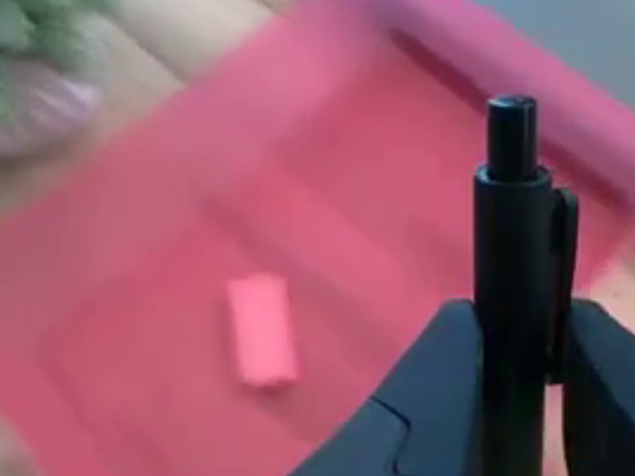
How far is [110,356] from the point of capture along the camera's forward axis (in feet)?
1.202

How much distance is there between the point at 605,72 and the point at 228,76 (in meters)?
1.290

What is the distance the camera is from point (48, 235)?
34.5 centimetres

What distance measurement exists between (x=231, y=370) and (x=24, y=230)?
4.05 inches

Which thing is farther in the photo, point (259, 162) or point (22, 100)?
point (259, 162)

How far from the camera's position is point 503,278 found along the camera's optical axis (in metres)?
0.097

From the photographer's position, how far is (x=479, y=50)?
37.9 centimetres

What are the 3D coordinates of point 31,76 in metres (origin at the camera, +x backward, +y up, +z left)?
(-0.359, 0.071, 0.122)

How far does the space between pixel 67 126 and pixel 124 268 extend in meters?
0.082

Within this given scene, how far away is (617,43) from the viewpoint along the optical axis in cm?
149.5

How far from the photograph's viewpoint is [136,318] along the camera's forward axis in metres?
0.373

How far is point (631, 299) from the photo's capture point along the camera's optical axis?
0.343 m

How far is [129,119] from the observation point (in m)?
0.425

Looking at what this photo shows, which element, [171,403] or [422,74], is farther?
[422,74]

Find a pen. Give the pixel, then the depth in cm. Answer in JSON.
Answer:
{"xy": [508, 287], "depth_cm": 9.7}

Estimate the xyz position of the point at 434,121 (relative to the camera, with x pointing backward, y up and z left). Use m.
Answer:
(-0.401, 0.061, -0.063)

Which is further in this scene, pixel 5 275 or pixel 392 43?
pixel 392 43

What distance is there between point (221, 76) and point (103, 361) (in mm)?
138
